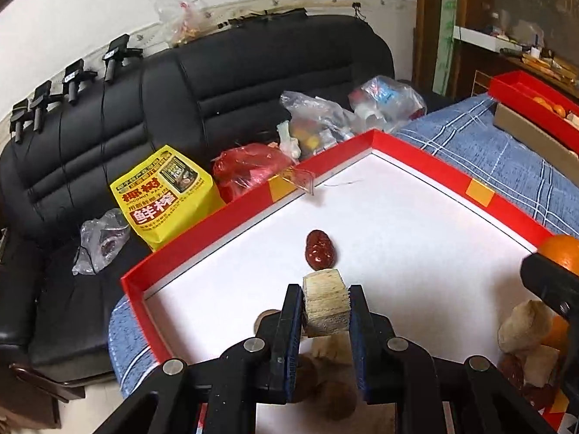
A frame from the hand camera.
[request] What is the camera-frame offset (left/right, up/down, forward/back) of the dark red date at (320, 250) relative to the pale beige fruit chunk at (324, 300)? Report lengths in centimeters. A rough figure will do.
[reply] left 0 centimetres / up 1 centimetre / forward 7 centimetres
[request] With the gripper camera view in mind, would the pale beige fruit chunk be narrower than 0.73 centimetres?
[reply] no
